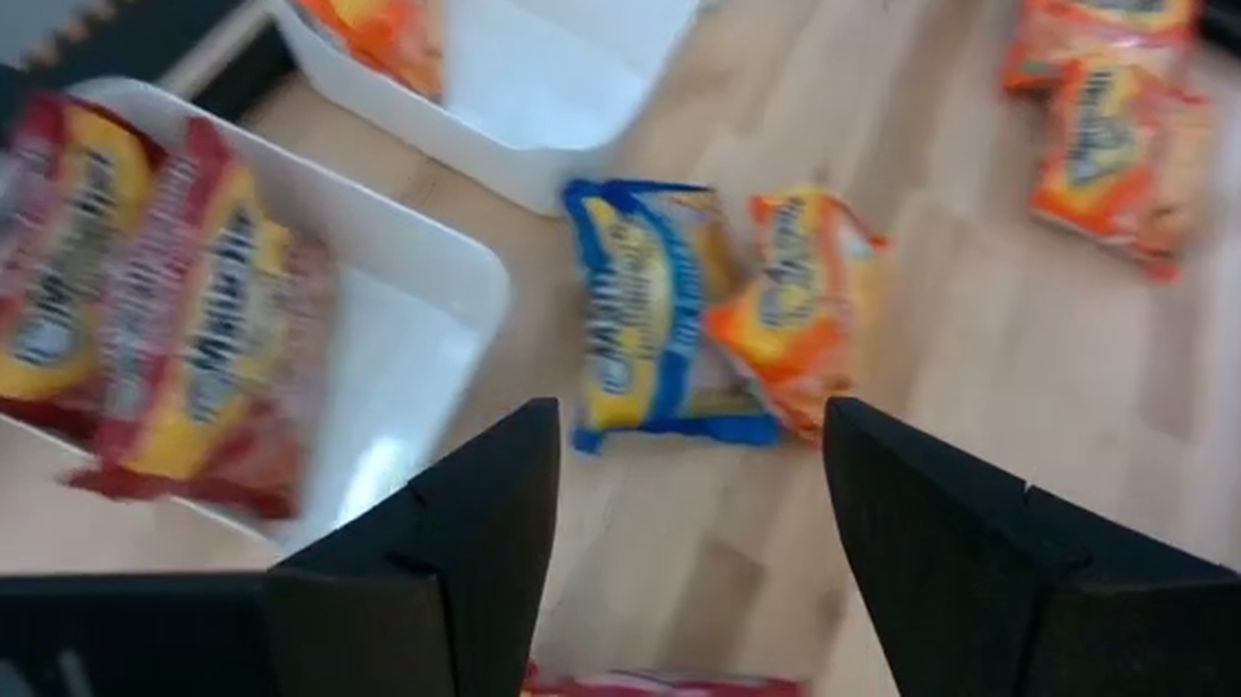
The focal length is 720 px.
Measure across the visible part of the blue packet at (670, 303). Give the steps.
Actual span ≈ 13.0 cm
Endpoints: (665, 184), (676, 431)
Span in the image = √((676 − 665)² + (431 − 184)²) = 247 px
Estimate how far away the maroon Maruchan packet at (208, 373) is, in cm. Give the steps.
Actual span ≈ 12.1 cm
Endpoints: (184, 495), (249, 171)
Span in the image = √((249 − 184)² + (495 − 171)²) = 330 px
Distance = focal length × actual span ÷ span in the image = 720 × 12.1 ÷ 330 = 26.4 cm
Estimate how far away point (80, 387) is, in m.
0.258
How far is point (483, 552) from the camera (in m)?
0.068
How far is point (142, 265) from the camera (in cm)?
24.3
